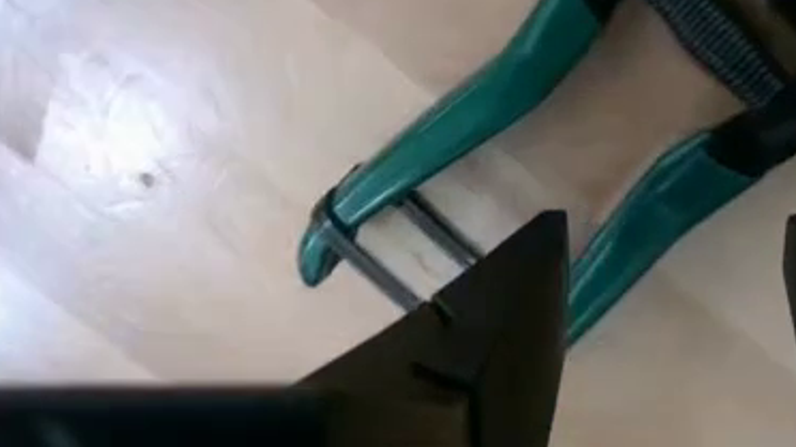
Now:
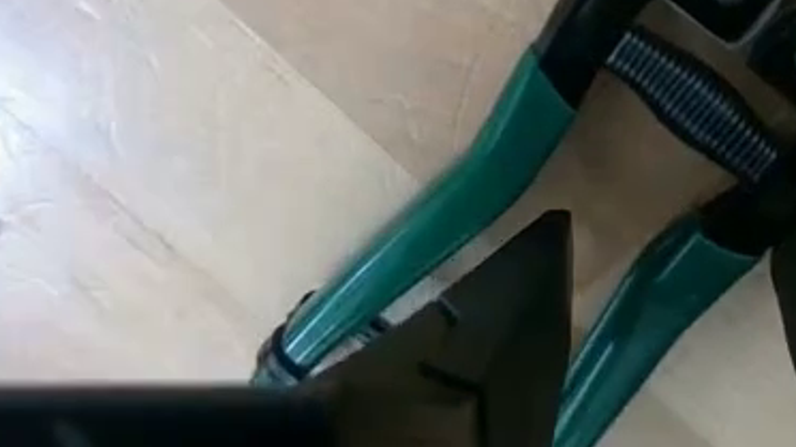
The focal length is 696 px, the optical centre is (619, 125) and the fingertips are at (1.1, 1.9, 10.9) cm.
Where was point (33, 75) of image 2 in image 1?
[156, 54]
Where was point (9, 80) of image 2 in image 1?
[140, 59]
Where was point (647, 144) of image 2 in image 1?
[661, 49]
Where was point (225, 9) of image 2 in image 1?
out of view
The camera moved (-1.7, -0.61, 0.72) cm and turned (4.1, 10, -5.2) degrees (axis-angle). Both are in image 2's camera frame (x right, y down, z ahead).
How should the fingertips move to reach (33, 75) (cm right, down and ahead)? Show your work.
Same point in image 1: (156, 54)
Lens distortion: small
Without the rotation = (156, 54) rotated by (-4.1, -10, 5.2) degrees = (-32, 44)
Parallax in x = -32 - 33 = -65 px
Pixels from centre = -32 - 619 = -651 px
Depth = (focal length * move right - pixels from centre * move ahead) / parallax = (696 * (-1.7) - (-651) * 0.72) / (-65) = (-1183.2 - (-468.72)) / (-65) = -714.48 / (-65) = 11.0 cm
Right of the camera = (x - centre x) * depth / focal length = (33 - 619) * 11.0 / 696 = -9.3 cm
Down from the camera = (y - centre y) * depth / focal length = (75 - 125) * 11.0 / 696 = -0.8 cm
From the fingertips = (right, down, depth) - fingertips = (-9.3, -0.8, 11.0) - (1.1, 1.9, 10.9) = (-10.4, -2.7, 0.1) cm
Would closing now pinch that exact spot? no
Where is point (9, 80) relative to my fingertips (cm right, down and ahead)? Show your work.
Same point in image 1: (140, 59)
Lens distortion: small
Without the rotation = (140, 59) rotated by (-4.1, -10, 5.2) degrees = (-54, 47)
Parallax in x = -54 - 9 = -63 px
Pixels from centre = -54 - 619 = -673 px
Depth = (focal length * move right - pixels from centre * move ahead) / parallax = (696 * (-1.7) - (-673) * 0.72) / (-63) = (-1183.2 - (-484.56)) / (-63) = -698.64 / (-63) = 11.1 cm
Right of the camera ≈ -9.9 cm
Down from the camera ≈ -0.7 cm
From the fingertips = (right, down, depth) - fingertips = (-9.9, -0.7, 11.1) - (1.1, 1.9, 10.9) = (-11.0, -2.6, 0.2) cm
Would closing now pinch that exact spot? no
